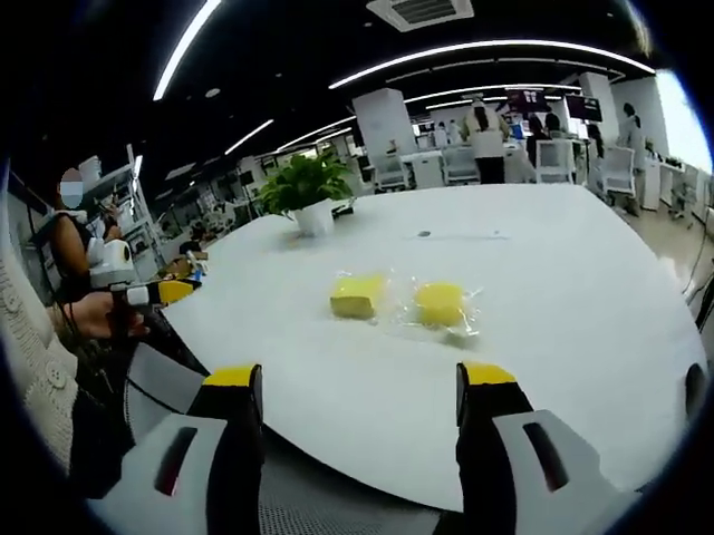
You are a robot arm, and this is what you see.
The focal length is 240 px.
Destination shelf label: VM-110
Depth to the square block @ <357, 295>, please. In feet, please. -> Its depth is about 1.4 ft.
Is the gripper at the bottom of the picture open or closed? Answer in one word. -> Open
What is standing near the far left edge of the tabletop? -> A potted plant
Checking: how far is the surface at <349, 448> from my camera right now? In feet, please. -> Roughly 0.7 ft from the viewpoint.
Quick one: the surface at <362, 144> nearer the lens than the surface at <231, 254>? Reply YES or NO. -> NO.
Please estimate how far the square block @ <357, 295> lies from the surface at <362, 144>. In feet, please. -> Somewhere around 19.4 ft.
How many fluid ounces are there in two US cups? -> There are 16 US fluid ounces in two US cups.
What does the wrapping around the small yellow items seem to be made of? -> Clear plastic
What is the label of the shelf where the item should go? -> VM-110
